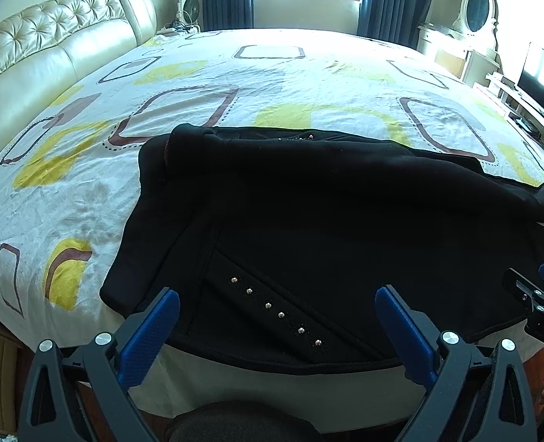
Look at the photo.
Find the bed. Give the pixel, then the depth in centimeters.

(270, 81), 44.3 cm

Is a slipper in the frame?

No

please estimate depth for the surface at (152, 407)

11.8 cm

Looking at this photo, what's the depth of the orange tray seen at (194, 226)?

I can't spot any orange tray.

